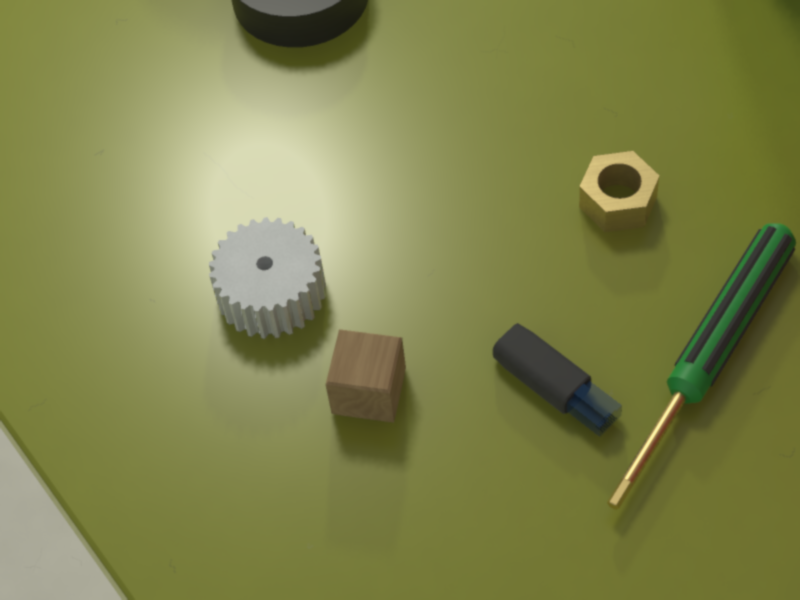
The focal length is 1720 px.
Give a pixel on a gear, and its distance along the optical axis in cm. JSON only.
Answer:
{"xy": [267, 277], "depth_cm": 61.6}

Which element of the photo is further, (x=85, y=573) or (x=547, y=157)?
(x=85, y=573)

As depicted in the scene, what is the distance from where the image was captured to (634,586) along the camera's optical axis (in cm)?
56.3

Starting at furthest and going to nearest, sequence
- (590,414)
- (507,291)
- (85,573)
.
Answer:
(85,573) > (507,291) > (590,414)

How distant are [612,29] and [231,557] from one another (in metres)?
0.267

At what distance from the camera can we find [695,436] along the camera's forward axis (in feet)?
1.940

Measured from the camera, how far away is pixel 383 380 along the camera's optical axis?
1.921 feet

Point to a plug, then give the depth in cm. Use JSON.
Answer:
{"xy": [555, 378], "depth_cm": 59.4}

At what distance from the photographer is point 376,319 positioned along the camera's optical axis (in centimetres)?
62.6

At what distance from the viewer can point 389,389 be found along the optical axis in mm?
584

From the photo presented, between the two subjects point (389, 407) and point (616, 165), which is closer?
point (389, 407)

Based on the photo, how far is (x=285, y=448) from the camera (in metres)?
0.600

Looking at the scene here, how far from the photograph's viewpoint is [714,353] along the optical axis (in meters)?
0.593

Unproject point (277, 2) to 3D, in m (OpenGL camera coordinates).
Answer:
(-0.049, 0.119, -0.687)

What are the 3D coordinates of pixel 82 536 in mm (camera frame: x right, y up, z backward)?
(-109, -81, -590)

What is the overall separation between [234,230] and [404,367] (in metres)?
0.092

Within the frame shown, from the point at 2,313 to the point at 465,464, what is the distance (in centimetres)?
18.3

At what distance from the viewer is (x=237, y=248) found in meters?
0.624

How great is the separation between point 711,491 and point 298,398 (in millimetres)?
147
